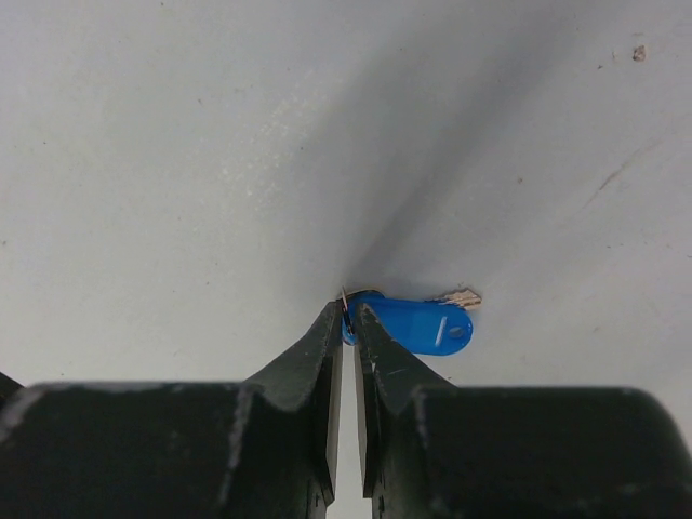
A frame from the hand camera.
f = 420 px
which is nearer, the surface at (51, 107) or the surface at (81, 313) The surface at (51, 107)
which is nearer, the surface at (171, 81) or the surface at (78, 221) The surface at (171, 81)
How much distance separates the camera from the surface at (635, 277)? 5.9 inches
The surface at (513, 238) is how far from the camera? 5.7 inches
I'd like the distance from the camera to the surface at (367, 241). 5.8 inches
